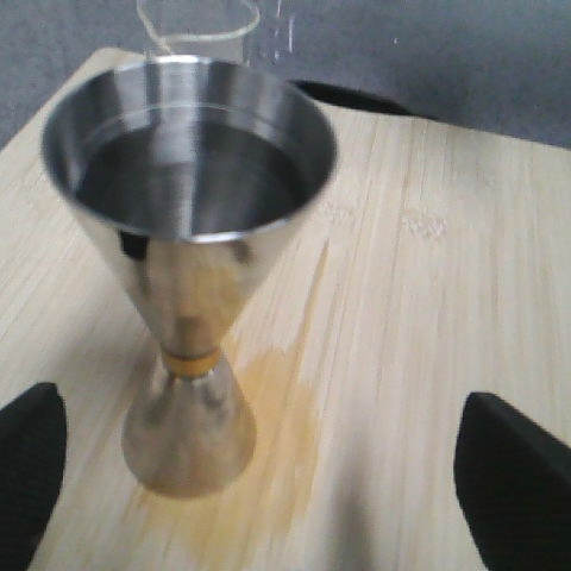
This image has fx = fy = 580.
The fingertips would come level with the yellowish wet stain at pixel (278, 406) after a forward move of 6.6 cm.
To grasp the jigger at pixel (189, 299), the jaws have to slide left.
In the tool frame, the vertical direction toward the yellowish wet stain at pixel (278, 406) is down.
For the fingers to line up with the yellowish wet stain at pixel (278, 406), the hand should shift 0.5 cm to the right.
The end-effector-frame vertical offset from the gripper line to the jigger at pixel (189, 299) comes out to 3.0 cm up.
